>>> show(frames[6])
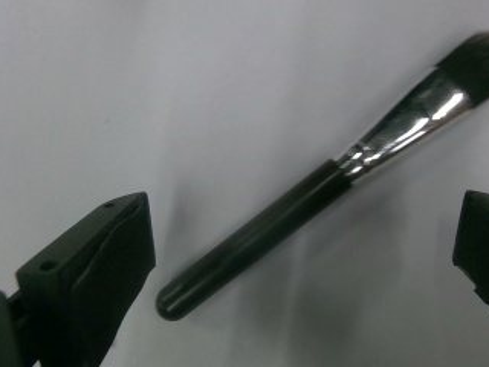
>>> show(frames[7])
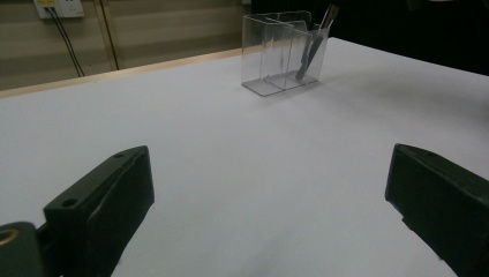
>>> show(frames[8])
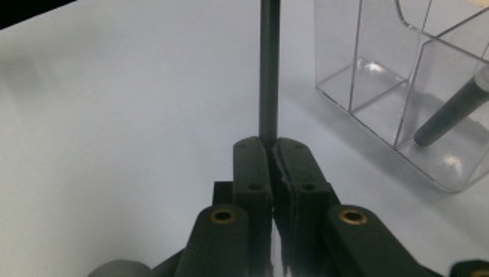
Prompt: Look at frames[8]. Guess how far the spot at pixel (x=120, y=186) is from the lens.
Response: 22.8 centimetres

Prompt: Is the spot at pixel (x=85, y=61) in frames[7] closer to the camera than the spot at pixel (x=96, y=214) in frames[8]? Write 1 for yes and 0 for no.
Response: 0

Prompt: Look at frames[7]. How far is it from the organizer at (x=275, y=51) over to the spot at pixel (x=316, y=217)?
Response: 22.5 centimetres

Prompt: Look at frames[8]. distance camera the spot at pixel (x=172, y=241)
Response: 19.4 centimetres

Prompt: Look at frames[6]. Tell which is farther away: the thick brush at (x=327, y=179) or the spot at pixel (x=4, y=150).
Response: the spot at pixel (x=4, y=150)

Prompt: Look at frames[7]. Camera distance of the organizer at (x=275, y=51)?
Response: 33.3 centimetres

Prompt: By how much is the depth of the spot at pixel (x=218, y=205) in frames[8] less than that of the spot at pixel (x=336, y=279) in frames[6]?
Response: 3.9 centimetres

